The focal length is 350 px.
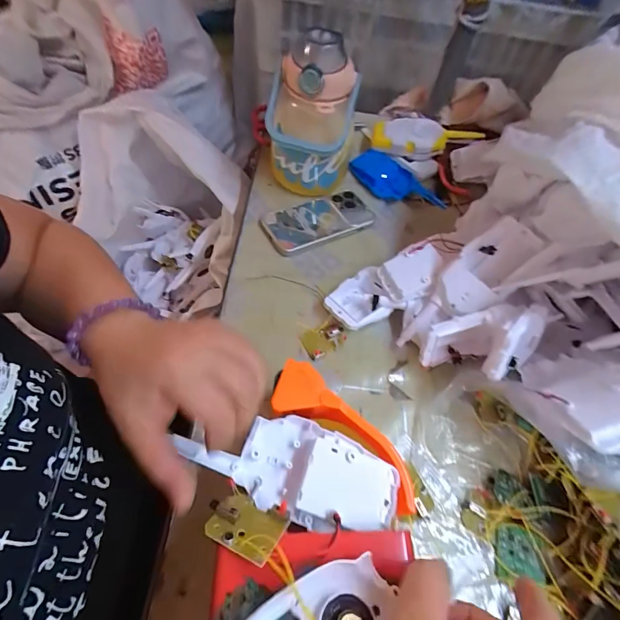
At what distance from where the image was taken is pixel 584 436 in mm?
259

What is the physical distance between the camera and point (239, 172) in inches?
23.36

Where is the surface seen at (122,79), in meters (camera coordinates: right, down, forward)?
(-0.356, -0.438, 0.665)

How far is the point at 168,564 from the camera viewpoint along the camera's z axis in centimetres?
26.5

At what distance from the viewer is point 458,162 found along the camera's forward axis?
53.7 centimetres

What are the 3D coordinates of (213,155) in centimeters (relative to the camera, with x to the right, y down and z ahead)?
(-15.4, -24.7, 56.0)

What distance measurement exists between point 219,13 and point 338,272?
1079mm

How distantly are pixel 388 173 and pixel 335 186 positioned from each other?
0.103m

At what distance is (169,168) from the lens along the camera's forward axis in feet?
2.303

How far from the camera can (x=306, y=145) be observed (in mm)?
422

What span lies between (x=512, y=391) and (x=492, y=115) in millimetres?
445

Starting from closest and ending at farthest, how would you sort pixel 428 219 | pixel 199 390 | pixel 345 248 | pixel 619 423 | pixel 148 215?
1. pixel 199 390
2. pixel 619 423
3. pixel 345 248
4. pixel 428 219
5. pixel 148 215

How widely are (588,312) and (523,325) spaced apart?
15.5cm

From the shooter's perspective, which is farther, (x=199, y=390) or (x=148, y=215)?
(x=148, y=215)

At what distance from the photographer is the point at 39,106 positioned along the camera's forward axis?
60.5 cm

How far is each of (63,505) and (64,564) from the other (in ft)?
0.122

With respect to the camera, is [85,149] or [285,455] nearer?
[285,455]

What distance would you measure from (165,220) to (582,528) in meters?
0.683

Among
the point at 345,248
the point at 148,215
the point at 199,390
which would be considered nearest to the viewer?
the point at 199,390

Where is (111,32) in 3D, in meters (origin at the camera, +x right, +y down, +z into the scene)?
(-0.355, -0.494, 0.625)

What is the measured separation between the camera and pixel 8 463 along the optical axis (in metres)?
0.188

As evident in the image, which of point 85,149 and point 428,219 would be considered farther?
point 85,149

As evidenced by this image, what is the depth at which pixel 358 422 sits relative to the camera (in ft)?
0.885
